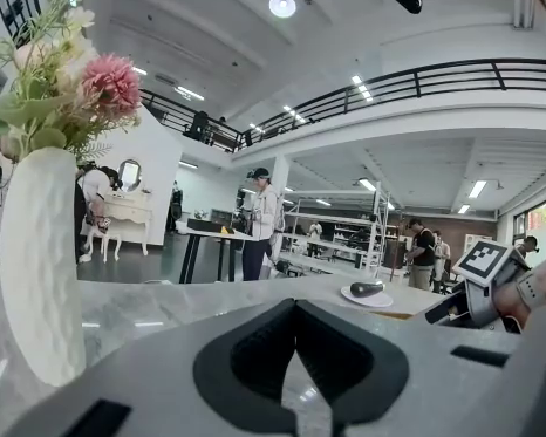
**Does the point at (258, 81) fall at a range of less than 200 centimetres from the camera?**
No

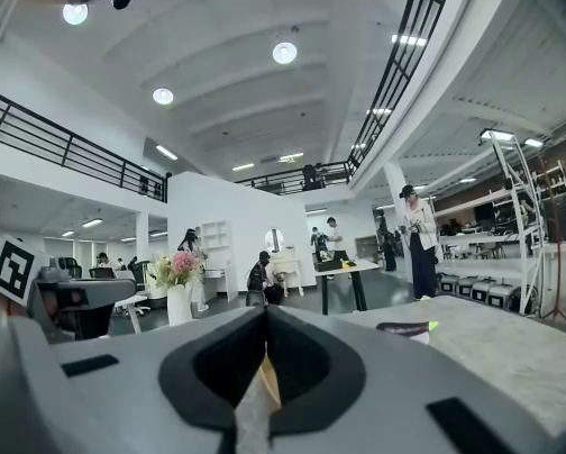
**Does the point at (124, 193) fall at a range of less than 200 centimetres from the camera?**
No

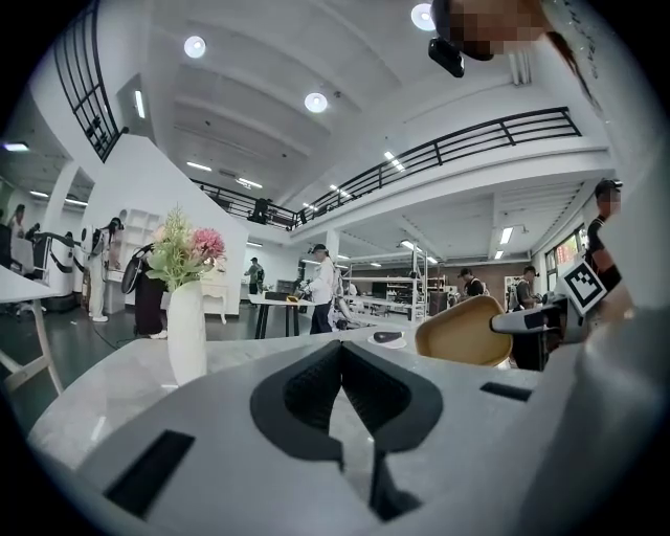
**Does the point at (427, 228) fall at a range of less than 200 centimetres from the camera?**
No

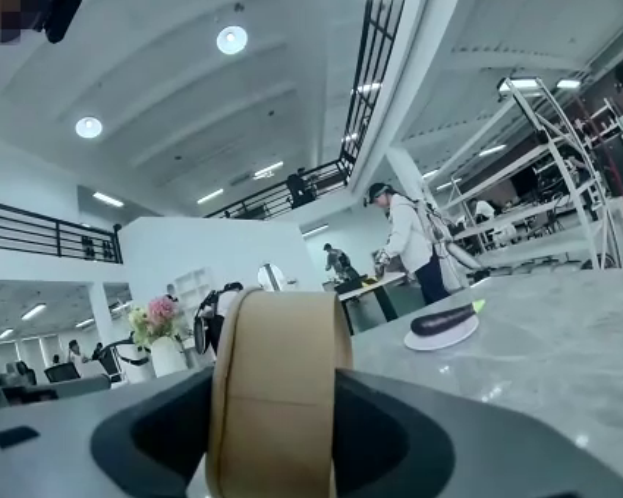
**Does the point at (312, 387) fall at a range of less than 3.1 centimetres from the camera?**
No

